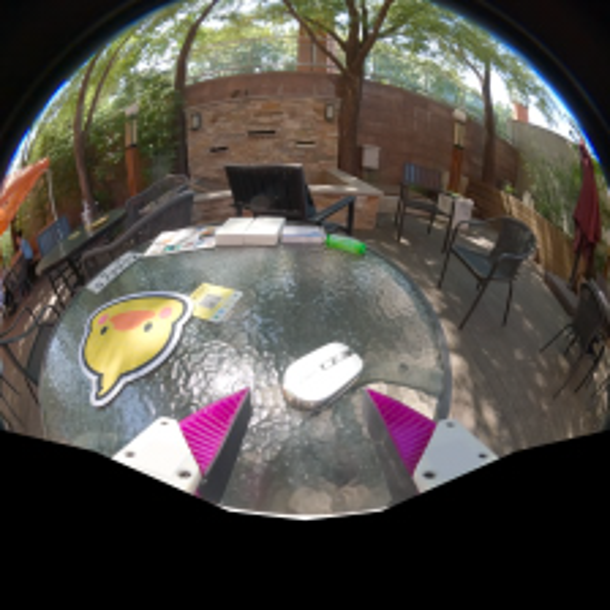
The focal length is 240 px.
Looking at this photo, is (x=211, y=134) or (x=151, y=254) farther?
(x=211, y=134)

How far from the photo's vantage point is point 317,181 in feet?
12.435

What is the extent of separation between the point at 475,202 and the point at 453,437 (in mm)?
5788

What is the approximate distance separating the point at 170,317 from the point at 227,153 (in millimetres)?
3973

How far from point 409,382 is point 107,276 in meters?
0.732

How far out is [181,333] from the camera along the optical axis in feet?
1.127

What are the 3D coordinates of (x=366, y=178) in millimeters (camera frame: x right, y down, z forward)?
(1157, -2388, 3975)

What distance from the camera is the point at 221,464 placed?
3.35 inches

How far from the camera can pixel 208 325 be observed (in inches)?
14.29

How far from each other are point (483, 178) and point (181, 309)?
6.126 meters

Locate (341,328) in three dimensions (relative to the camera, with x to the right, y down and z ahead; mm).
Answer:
(57, 38, 370)

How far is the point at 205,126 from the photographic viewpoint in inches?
110.96

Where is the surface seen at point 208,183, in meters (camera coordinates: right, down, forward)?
(-1.600, -1.986, 3.338)

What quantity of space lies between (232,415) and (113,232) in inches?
51.53

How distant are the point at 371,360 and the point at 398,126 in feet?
15.936

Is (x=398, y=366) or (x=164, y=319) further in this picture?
(x=164, y=319)

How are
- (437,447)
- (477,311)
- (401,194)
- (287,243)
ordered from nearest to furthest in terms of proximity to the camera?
(437,447), (287,243), (477,311), (401,194)

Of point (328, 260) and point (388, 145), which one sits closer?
point (328, 260)

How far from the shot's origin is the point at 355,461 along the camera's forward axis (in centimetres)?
21.1

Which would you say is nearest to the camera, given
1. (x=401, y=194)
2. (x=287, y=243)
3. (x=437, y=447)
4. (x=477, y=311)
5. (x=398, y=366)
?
(x=437, y=447)

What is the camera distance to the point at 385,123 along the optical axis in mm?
3262

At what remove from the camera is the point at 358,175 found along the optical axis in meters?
3.879

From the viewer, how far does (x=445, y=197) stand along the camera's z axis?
7.427ft
